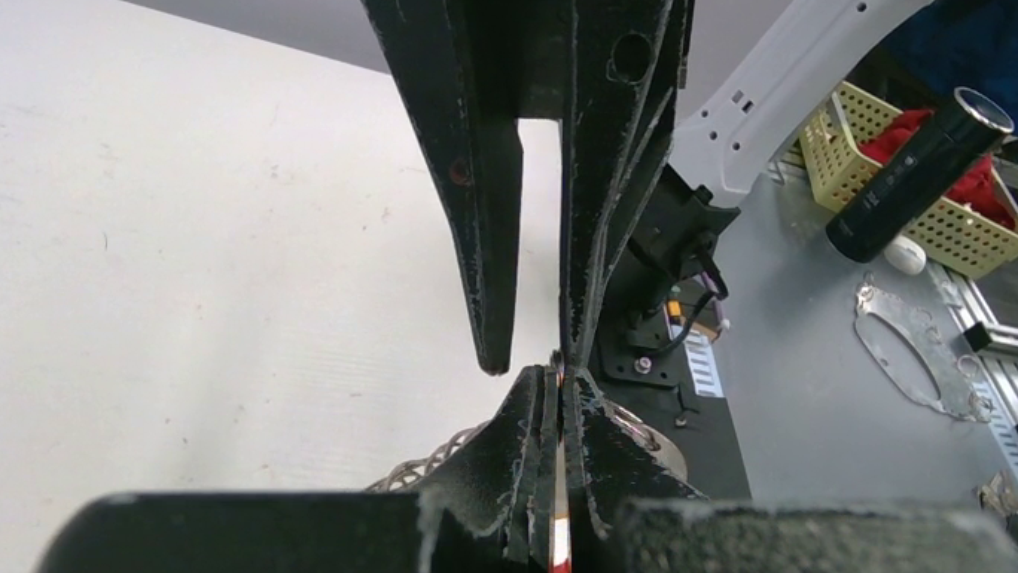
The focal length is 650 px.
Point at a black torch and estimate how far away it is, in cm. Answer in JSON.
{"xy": [969, 125], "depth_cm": 64.8}
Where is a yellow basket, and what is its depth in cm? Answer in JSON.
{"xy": [969, 243], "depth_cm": 83.4}
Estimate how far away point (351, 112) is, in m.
0.61
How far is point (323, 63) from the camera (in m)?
0.64
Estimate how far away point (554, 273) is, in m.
0.58
